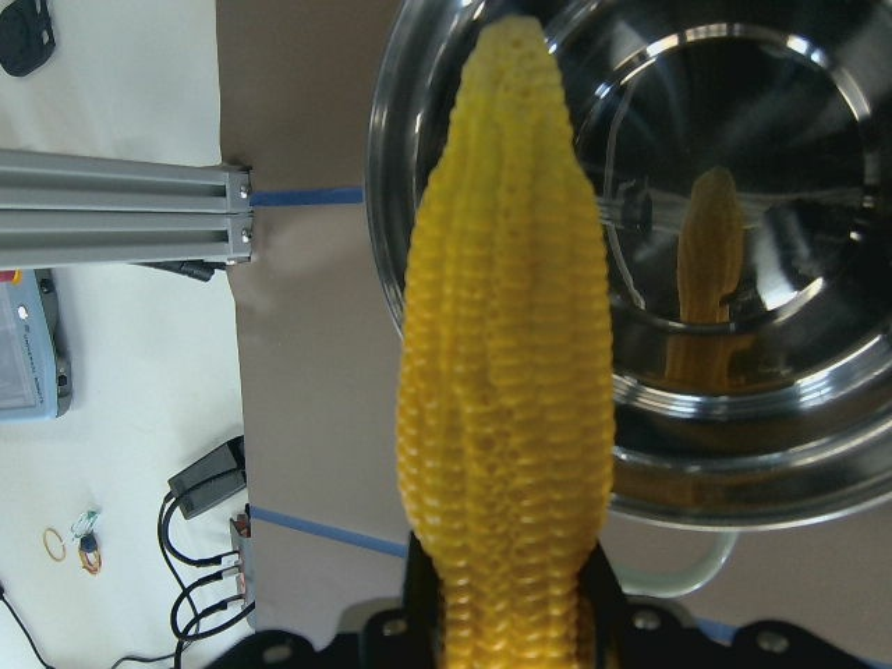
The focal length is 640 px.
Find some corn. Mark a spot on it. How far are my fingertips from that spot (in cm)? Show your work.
Where the fingertips would meet: pixel (499, 568), depth: about 16.0 cm
Corn: pixel (506, 375), depth: about 12.5 cm
Forward = object depth - fingertip depth = 12.5 - 16.0 = -3.5 cm
Right of the fingertips: about -0.1 cm
Down from the fingertips: about -5.0 cm
Straight-line distance = sqrt(forward^2 + right^2 + down^2) = sqrt((-3.5)^2 + (-0.1)^2 + (-5.0)^2) = 6.1 cm
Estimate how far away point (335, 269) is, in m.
0.45
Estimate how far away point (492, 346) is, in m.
0.12
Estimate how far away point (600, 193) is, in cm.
31.9
